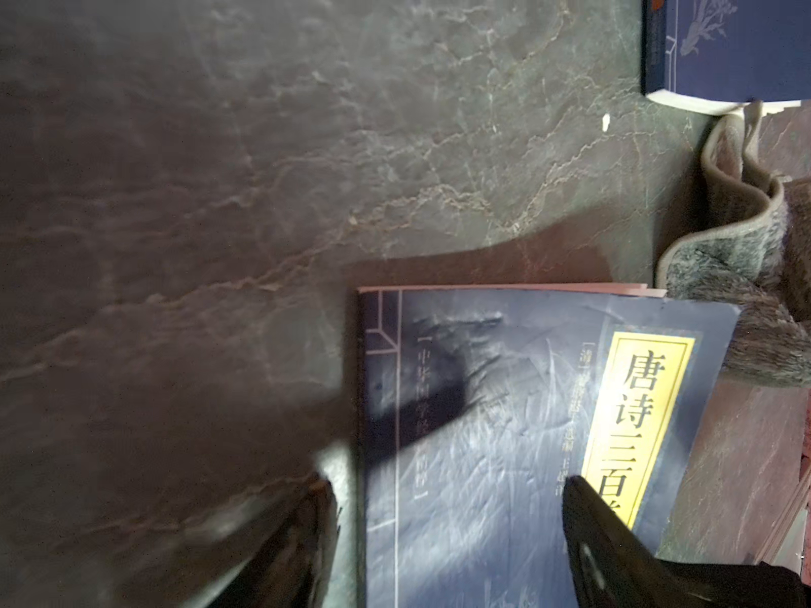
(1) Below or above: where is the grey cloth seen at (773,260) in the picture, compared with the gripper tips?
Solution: The grey cloth seen at (773,260) appears above the gripper tips in the picture.
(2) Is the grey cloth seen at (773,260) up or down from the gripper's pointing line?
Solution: The gripper should go up.
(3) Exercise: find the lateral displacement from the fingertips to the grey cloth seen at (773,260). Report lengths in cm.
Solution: Just about 17.8 centimetres right.
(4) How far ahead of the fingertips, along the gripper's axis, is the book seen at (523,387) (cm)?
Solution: It's 2.7 centimetres.
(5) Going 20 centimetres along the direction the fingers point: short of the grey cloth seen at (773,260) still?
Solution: No.
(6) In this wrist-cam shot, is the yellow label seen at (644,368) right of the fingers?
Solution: Yes.
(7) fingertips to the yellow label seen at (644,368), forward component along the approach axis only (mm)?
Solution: Roughly 36 millimetres.
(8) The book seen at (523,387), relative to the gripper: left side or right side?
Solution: It's right for the book seen at (523,387).
